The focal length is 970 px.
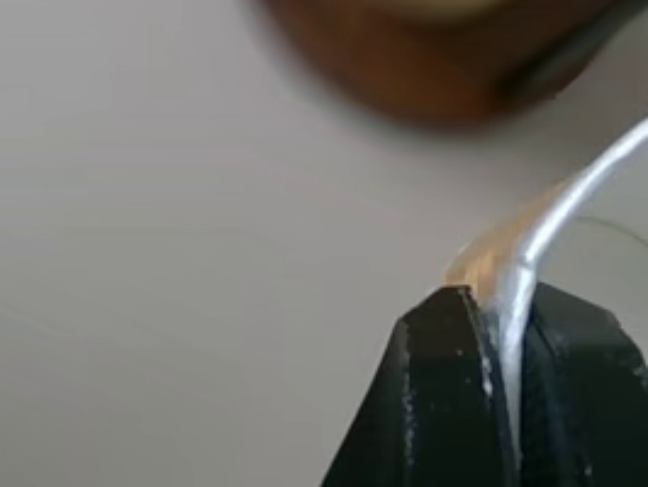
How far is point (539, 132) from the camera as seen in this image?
25.4 cm

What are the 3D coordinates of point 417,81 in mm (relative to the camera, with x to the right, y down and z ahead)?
(24, -42, 245)

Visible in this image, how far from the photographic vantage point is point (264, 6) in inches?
9.56

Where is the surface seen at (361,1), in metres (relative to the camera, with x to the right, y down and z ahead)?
(0.010, -0.062, 0.243)

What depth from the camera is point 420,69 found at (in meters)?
0.245

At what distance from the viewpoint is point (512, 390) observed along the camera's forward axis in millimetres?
77

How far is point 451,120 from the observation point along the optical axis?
0.820 ft

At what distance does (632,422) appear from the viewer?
67 millimetres

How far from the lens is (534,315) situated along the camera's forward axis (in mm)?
79

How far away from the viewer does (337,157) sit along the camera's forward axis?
246 mm

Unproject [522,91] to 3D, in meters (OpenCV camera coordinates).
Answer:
(0.053, -0.040, 0.250)

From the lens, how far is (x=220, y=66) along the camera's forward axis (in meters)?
0.243
